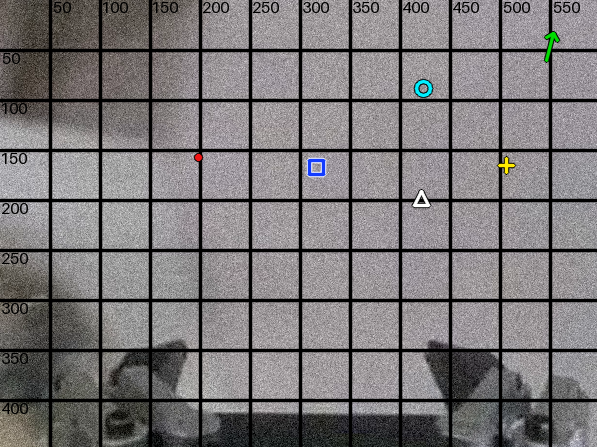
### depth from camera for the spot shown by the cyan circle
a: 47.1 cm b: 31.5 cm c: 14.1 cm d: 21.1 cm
a

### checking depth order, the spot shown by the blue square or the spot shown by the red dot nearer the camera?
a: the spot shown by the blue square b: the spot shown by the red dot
a

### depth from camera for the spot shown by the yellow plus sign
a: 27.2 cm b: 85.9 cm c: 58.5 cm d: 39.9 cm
d

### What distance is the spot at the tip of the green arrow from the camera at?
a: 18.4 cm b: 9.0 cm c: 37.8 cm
c

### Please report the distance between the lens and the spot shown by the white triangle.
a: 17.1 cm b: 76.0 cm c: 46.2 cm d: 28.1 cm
c

